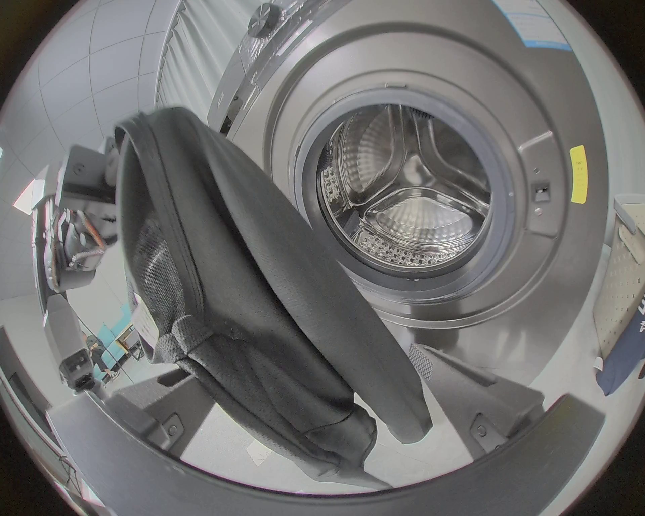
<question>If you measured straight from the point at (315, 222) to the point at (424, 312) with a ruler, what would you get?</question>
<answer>26.7 cm</answer>
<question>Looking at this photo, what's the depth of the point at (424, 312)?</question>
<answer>27.8 cm</answer>
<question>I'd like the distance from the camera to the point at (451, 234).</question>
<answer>42.0 cm</answer>
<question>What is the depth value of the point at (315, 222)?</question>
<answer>33.9 cm</answer>
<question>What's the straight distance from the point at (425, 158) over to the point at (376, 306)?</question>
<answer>37.6 cm</answer>
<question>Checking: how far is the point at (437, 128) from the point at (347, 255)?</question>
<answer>37.6 cm</answer>
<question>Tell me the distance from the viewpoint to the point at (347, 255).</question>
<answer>37.7 cm</answer>
